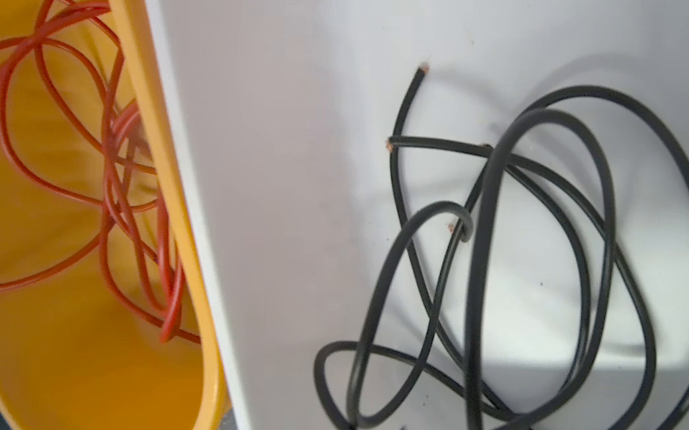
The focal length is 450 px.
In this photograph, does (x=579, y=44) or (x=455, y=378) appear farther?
(x=455, y=378)

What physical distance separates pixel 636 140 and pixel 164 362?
0.244 metres

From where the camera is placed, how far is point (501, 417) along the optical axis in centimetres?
15.3

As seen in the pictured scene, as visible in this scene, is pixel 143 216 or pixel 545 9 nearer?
pixel 545 9

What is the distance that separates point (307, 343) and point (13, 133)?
197 mm

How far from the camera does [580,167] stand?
0.413ft

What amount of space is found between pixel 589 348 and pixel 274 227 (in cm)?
10.6

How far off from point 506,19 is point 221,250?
0.108m

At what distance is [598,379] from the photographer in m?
0.132

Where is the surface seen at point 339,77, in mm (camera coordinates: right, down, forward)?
(0, -47, 168)

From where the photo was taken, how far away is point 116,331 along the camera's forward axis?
272 millimetres

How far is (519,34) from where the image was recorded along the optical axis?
5.18 inches

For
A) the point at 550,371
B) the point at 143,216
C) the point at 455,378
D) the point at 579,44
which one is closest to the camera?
the point at 579,44

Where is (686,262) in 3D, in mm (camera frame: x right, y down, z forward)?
(99, 13, 110)

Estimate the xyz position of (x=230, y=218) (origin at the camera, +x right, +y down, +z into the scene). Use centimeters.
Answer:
(-3.0, 0.1, 14.1)

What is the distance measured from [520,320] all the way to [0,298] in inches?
9.28

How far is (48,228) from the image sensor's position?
267 millimetres

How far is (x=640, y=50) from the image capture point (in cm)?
11.0

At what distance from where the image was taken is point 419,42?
0.153 meters

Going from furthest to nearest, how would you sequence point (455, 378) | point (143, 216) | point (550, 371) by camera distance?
point (143, 216), point (455, 378), point (550, 371)

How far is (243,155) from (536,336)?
0.109m

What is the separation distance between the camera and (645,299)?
119mm
